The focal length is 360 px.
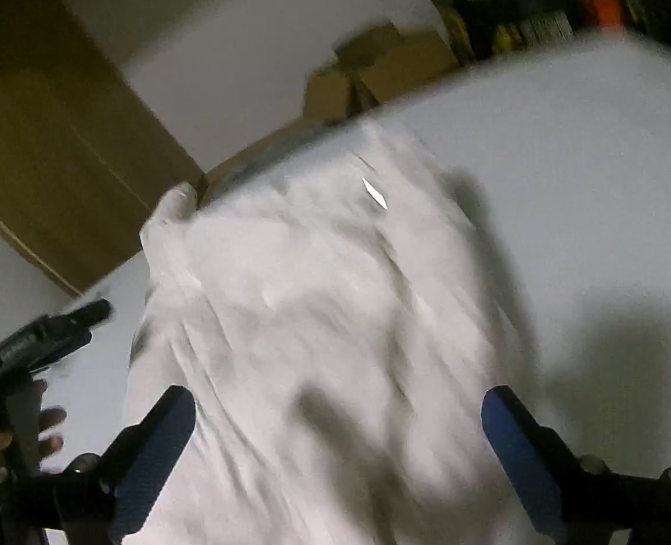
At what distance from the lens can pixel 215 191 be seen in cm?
166.0

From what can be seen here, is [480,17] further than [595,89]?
Yes

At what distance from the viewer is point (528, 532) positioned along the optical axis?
12.8 centimetres

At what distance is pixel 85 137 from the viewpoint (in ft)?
3.391

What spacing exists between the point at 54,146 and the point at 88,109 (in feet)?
0.971

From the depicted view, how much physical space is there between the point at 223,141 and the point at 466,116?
1546mm

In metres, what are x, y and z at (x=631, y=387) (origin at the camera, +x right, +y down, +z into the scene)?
(0.168, 0.062, 0.142)

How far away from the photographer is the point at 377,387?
0.191m

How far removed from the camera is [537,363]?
7.31 inches

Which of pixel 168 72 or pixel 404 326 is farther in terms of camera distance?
pixel 168 72

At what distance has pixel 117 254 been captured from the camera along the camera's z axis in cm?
105.4

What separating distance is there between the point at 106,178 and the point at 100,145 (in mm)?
157

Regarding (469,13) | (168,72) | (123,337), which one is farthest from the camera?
(168,72)

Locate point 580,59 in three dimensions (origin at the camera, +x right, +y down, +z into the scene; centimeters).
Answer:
(35.7, -32.0, 36.0)

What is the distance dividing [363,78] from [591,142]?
904mm

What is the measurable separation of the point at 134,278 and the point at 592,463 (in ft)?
2.284

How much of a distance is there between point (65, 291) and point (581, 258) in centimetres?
113.7

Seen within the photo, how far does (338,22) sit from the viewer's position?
128.6cm

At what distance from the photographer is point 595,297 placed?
0.187 meters

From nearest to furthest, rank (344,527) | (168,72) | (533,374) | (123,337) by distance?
(344,527) < (533,374) < (123,337) < (168,72)

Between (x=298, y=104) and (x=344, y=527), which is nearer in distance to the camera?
(x=344, y=527)

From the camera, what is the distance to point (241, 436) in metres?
0.214

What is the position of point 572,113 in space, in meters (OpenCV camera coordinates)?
(0.258, -0.178, 0.300)
